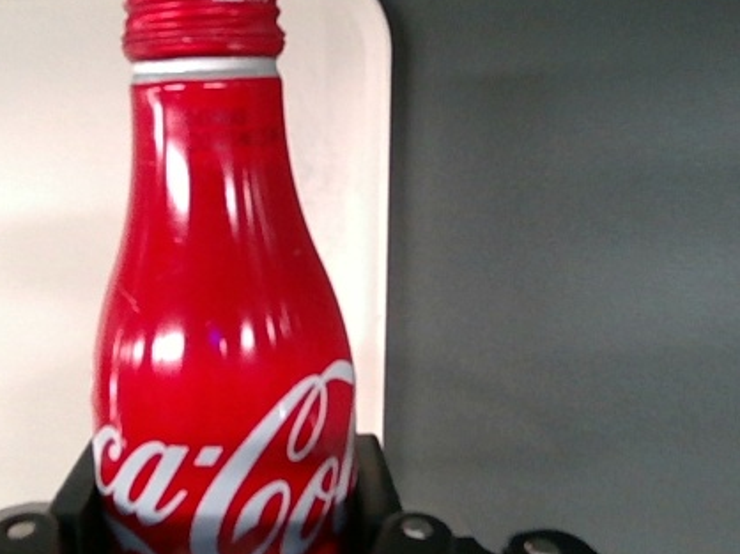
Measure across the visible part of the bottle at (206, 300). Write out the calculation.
Actual span ≈ 3.9 cm
Endpoints: (105, 300), (335, 300)
Apparent span = 335 - 105 = 230 px
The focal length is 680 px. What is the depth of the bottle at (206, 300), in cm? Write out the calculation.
Depth = focal length × actual span / apparent span = 680 × 3.9 / 230 = 11.5 cm
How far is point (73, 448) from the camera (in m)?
0.297
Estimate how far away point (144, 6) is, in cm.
10.7
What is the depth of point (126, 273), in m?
0.113
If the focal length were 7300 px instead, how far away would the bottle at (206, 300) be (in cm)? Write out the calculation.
Depth = focal length × actual span / apparent span = 7300 × 3.9 / 230 = 123.8 cm
